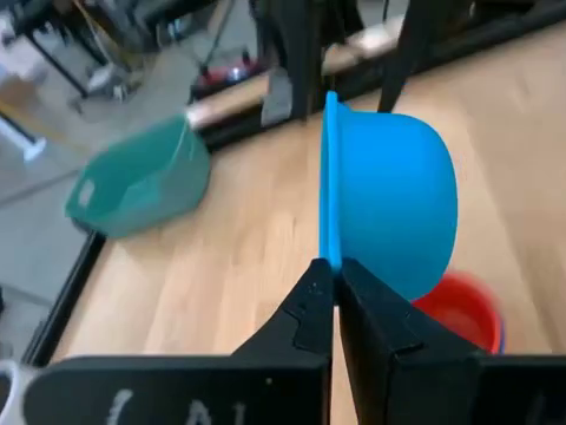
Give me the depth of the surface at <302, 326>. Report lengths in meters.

0.07 meters

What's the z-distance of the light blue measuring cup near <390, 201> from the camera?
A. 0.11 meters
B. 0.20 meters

A. 0.11 meters

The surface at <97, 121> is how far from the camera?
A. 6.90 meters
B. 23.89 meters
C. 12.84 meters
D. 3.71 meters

D. 3.71 meters

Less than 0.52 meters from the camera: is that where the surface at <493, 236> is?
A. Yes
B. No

A. Yes

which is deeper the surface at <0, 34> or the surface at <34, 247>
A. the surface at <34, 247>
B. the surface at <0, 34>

B. the surface at <0, 34>

